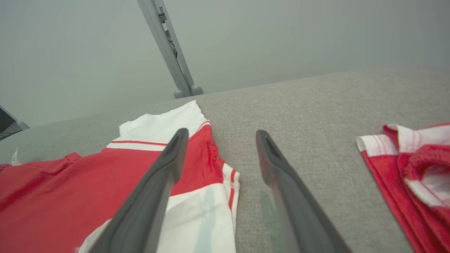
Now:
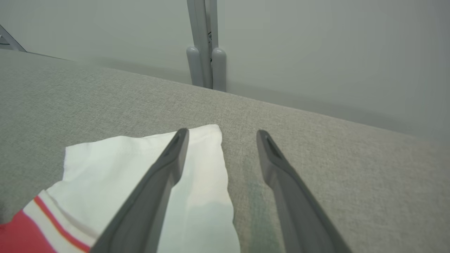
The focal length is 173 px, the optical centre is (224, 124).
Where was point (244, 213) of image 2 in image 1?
[225, 117]
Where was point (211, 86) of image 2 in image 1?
hidden
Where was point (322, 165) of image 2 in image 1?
[266, 92]
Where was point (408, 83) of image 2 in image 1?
[341, 52]
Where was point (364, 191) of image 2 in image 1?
[290, 93]
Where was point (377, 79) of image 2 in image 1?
[318, 59]
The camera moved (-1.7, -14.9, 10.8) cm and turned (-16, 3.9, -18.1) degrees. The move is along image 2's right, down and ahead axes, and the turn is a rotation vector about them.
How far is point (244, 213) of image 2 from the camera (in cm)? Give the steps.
In image 1: (225, 117)
Lens distortion: small
Corrected for the turn = (225, 117) rotated by (16, -3.9, 18.1) degrees = (223, 66)
Shift in y = 66 − 213 = -147 px
Pixels from centre = 66 − 124 = -58 px
Depth = (focal length × move down − pixels from centre × move ahead) / shift = (173 × (-14.9) − (-58) × 10.8) / (-147) = (-2577.7 − (-626.4)) / (-147) = -1951.3 / (-147) = 13.3 cm
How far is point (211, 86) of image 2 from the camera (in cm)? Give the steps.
In image 1: hidden, so can't triangulate
Depth by eye ≈ 56.6 cm
